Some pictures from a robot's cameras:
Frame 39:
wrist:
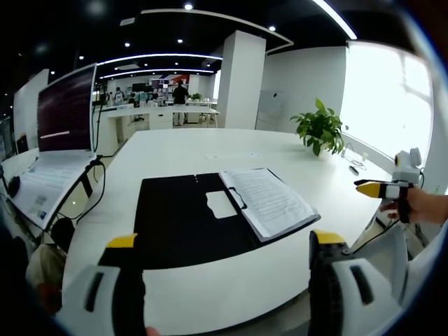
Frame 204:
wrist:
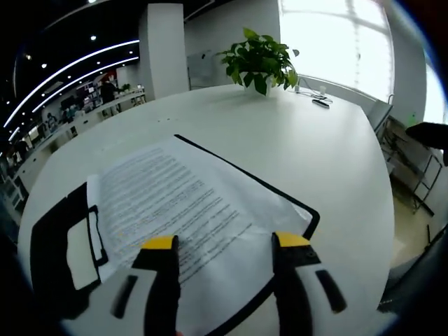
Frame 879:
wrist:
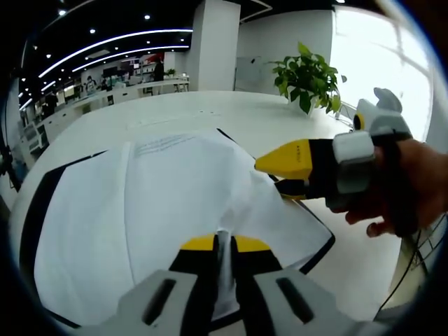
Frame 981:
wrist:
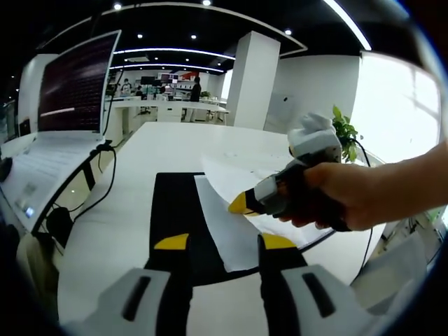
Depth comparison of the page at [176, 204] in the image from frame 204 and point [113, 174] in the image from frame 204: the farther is point [113, 174] in the image from frame 204.
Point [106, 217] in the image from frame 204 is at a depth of 13.2 cm.
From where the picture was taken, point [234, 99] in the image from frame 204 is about 61.6 cm away.
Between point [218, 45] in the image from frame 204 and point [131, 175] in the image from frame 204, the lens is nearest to point [131, 175] in the image from frame 204.
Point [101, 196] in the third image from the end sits 15.7 cm from the camera.
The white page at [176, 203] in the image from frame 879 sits 14.2 cm from the camera.
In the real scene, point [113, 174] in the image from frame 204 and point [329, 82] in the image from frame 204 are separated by 232.0 cm, point to point.
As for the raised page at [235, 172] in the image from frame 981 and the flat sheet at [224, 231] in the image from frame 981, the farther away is the raised page.
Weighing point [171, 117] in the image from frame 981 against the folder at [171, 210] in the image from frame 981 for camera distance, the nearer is the folder at [171, 210] in the image from frame 981.
